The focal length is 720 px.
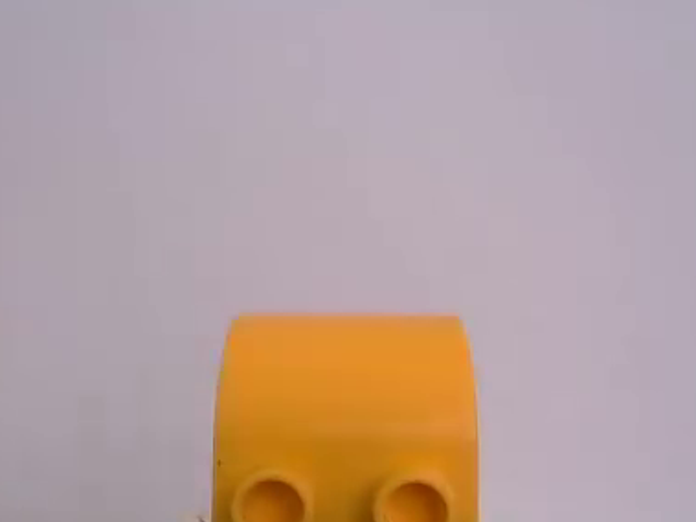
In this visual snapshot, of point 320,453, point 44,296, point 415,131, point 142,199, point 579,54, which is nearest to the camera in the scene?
point 320,453

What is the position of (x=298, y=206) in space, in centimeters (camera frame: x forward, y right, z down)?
(29.3, -2.0, -2.2)

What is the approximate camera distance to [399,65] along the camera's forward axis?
1.105 feet

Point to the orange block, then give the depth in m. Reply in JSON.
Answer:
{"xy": [344, 390], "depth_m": 0.087}

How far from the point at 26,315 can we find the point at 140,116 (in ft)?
0.317

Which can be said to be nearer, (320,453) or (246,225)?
(320,453)

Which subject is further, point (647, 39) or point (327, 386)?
point (647, 39)

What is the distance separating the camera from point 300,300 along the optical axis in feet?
0.900

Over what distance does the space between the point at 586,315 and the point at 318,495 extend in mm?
234

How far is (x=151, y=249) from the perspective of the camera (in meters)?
0.273

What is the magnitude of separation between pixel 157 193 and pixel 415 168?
109 millimetres

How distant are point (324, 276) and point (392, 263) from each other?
0.093 feet

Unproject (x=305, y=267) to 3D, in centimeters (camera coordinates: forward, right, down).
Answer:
(28.1, -1.7, 0.3)

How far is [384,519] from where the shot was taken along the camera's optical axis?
79 millimetres

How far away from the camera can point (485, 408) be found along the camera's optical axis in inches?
10.50

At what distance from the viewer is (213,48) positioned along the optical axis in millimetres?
323

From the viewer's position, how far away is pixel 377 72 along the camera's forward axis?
1.092ft

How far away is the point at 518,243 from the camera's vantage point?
0.994 feet
